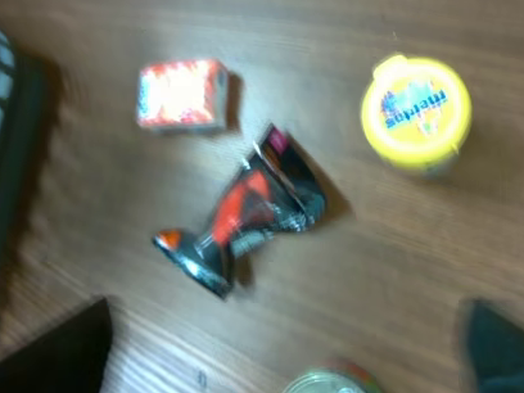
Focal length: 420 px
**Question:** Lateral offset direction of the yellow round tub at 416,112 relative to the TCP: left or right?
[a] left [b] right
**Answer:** [b] right

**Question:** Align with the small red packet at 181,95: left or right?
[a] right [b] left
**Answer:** [b] left

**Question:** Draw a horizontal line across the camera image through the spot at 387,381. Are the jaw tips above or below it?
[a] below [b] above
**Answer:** [b] above

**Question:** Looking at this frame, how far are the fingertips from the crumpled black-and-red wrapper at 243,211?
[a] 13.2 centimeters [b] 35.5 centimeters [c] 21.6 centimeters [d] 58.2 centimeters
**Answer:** [c] 21.6 centimeters

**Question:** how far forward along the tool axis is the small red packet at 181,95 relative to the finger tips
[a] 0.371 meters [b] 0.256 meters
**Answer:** [b] 0.256 meters

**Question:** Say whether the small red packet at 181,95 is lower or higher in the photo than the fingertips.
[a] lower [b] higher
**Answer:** [b] higher

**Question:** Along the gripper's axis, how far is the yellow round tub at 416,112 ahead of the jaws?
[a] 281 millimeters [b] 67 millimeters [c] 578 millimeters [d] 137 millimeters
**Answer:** [d] 137 millimeters

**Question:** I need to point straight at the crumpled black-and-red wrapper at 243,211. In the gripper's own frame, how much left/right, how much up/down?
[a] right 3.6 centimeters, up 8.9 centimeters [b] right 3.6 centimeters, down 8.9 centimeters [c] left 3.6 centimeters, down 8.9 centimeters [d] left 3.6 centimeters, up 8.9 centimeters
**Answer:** [c] left 3.6 centimeters, down 8.9 centimeters

